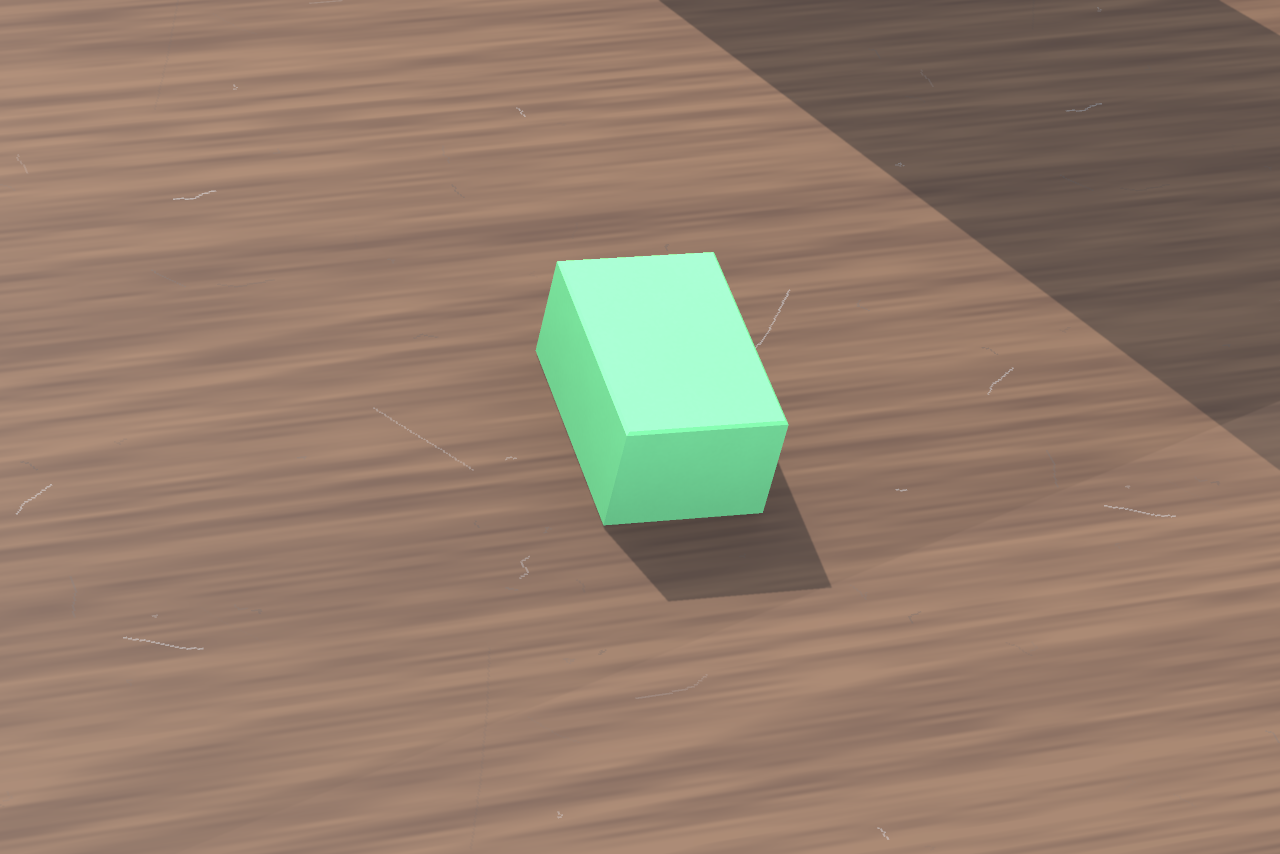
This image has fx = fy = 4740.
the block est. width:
4 cm.
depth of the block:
84 cm.
